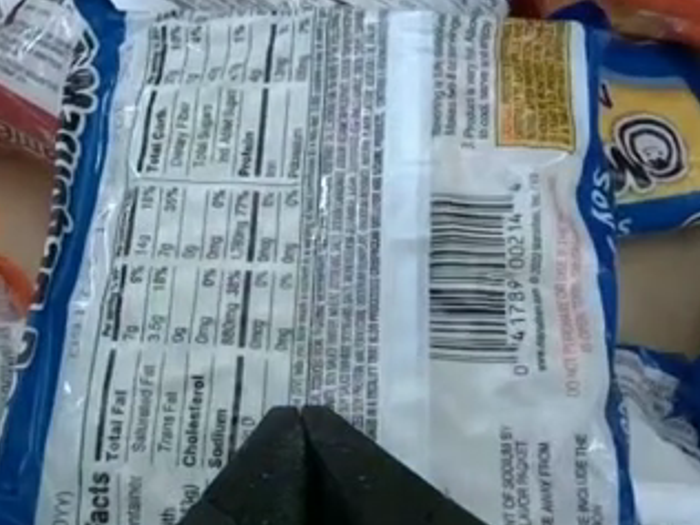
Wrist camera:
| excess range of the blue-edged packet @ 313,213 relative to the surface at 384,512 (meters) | 0.063 |
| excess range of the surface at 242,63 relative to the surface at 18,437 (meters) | 0.034 |
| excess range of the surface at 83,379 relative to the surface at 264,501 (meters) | 0.048 |
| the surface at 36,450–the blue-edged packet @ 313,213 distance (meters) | 0.065 |
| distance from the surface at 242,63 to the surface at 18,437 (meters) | 0.086 |
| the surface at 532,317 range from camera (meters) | 0.133 |
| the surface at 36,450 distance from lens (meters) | 0.114 |
